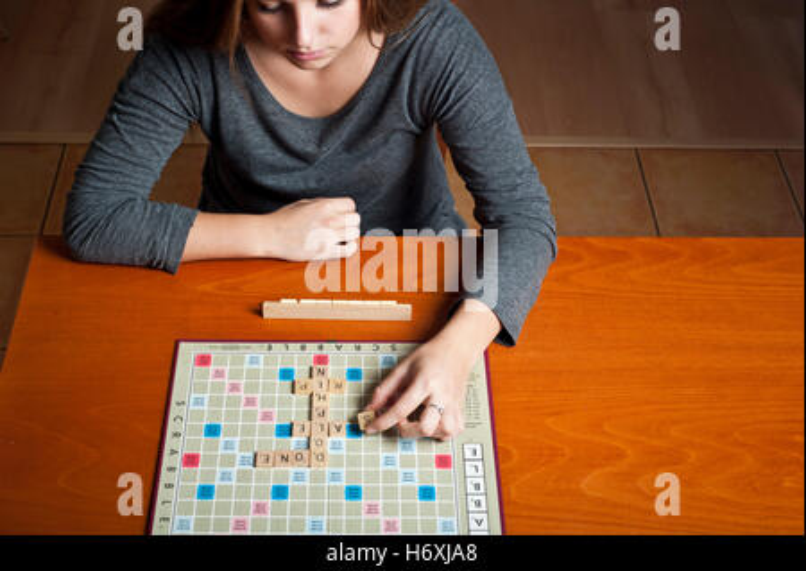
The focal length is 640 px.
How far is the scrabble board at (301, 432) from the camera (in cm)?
69.2
